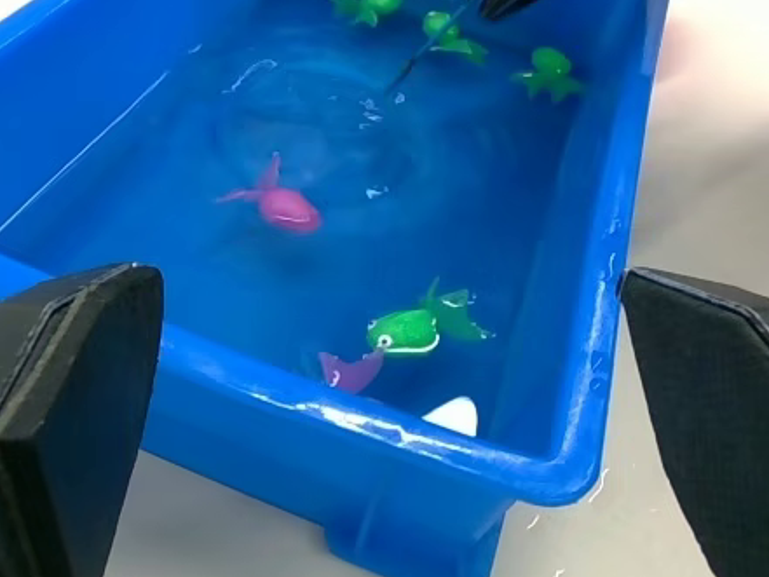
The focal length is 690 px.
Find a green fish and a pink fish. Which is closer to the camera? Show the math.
Green fish: pixel (551, 75), depth ≈ 33.3 cm
Pink fish: pixel (283, 206), depth ≈ 24.5 cm
Depths: 24.5 < 33.3
Answer: pink fish
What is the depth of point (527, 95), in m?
0.324
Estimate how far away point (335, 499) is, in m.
0.177
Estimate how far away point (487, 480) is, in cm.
13.4
